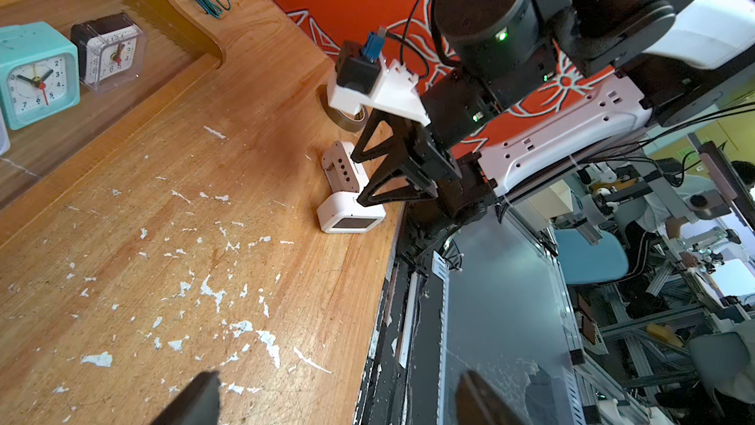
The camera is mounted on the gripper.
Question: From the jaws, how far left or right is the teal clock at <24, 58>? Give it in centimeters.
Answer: left: 22

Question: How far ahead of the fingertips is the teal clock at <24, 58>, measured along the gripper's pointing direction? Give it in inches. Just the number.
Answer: 7

